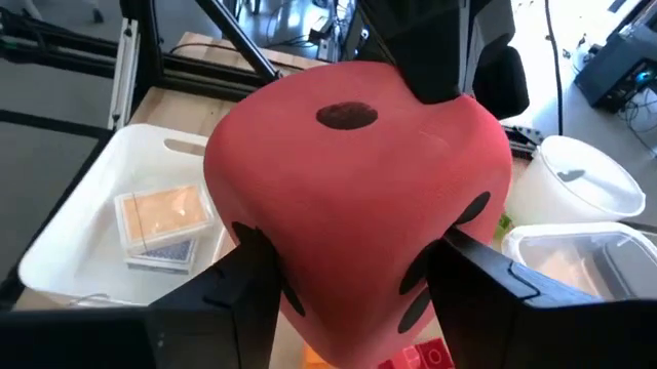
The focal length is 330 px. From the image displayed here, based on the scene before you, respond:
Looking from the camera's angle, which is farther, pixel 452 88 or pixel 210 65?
pixel 210 65

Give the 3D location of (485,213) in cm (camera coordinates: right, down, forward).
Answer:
(4.6, 0.9, 9.8)

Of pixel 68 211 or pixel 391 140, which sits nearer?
pixel 391 140

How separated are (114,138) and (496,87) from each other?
363 mm

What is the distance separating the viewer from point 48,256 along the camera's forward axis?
0.280m

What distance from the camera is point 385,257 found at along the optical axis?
0.255ft

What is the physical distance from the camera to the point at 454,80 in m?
0.099

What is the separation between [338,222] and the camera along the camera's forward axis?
0.077 m

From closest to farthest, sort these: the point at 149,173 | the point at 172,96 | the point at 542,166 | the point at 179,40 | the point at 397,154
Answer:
the point at 397,154 → the point at 149,173 → the point at 542,166 → the point at 172,96 → the point at 179,40

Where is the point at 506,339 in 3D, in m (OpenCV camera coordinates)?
(0.033, 0.029, 0.061)

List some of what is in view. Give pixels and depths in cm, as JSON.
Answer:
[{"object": "red die", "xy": [358, 195], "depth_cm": 7.9}]

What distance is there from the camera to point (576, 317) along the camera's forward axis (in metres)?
0.046

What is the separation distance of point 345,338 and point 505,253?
10.58 inches

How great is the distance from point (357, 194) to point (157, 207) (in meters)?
0.336

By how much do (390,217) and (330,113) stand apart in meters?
0.037

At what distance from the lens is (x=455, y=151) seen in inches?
3.37

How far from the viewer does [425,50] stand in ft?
0.337

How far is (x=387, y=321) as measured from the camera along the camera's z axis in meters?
0.090
